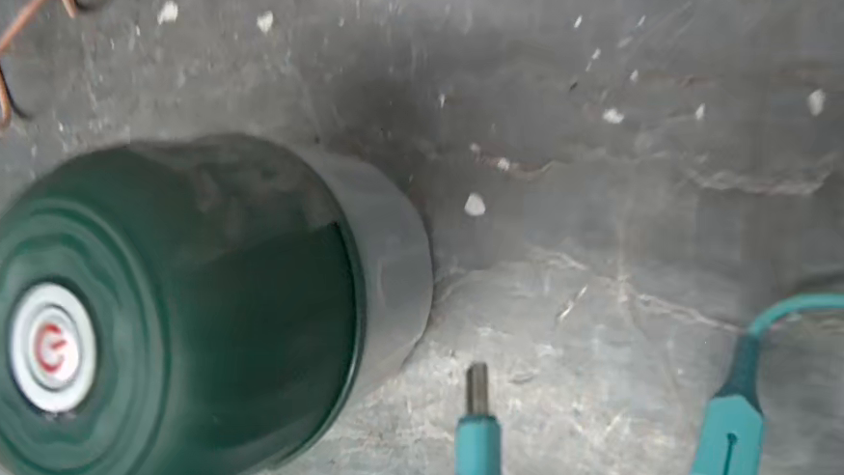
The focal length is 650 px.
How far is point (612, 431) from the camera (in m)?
0.215
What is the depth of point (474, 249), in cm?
23.2
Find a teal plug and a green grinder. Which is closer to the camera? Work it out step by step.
Teal plug: at (476, 442), depth ~ 9.3 cm
Green grinder: at (205, 286), depth ~ 14.5 cm
Depths: 9.3 < 14.5
Answer: teal plug
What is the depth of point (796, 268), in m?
0.196
